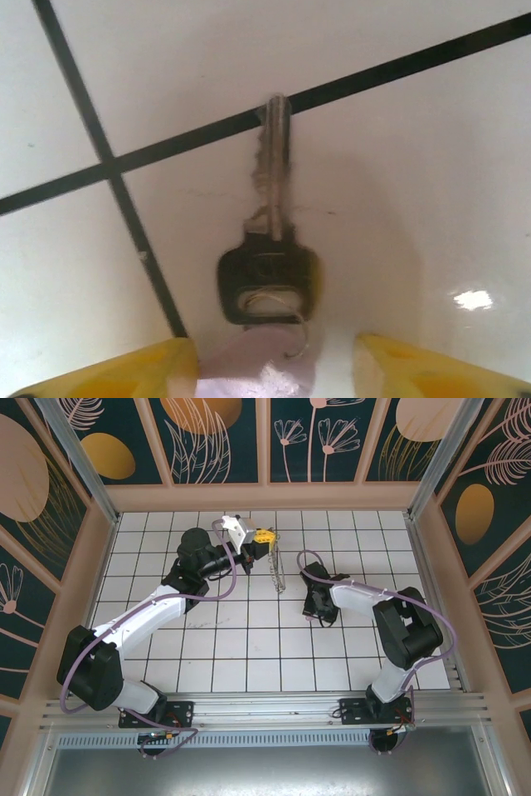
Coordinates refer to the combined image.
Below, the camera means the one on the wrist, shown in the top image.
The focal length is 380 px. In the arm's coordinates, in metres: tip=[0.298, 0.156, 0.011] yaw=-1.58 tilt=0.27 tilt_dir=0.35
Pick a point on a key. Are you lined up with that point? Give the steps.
Key: at (273, 270)
Spot straight below the gripper: (274, 351)
Error right in the picture ≈ 0.000 m
Error up in the picture ≈ 0.021 m
Picture right, in the arm's axes = (cos(yaw), sin(yaw)) = (cos(-1.58), sin(-1.58)) = (-0.009, -1.000)
Picture up, in the arm's axes = (-sin(yaw), cos(yaw)) = (1.000, -0.009)
Move = error right × picture right + error up × picture up = 0.000 × (-0.009, -1.000) + 0.021 × (1.000, -0.009) = (0.021, 0.000) m
Goal = tip + move = (0.298, 0.156) + (0.021, 0.000) = (0.319, 0.156) m
Length of the move = √(0.021² + 0.000²) = 0.021 m
Lined up (within 0.02 m)? 0.021 ≥ 0.02, so no
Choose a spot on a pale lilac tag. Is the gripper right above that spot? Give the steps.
Pale lilac tag: at (251, 378)
Spot straight below the gripper: (274, 351)
Error right in the picture ≈ -0.006 m
Error up in the picture ≈ -0.008 m
Picture right, in the arm's axes = (cos(yaw), sin(yaw)) = (cos(-1.58), sin(-1.58)) = (-0.009, -1.000)
Picture up, in the arm's axes = (-sin(yaw), cos(yaw)) = (1.000, -0.009)
Move = error right × picture right + error up × picture up = -0.006 × (-0.009, -1.000) + (-0.008) × (1.000, -0.009) = (-0.008, 0.006) m
Goal = tip + move = (0.298, 0.156) + (-0.008, 0.006) = (0.290, 0.162) m
Length of the move = √((-0.008)² + 0.006²) = 0.010 m
Lined up (within 0.02 m)? 0.010 < 0.02, so yes
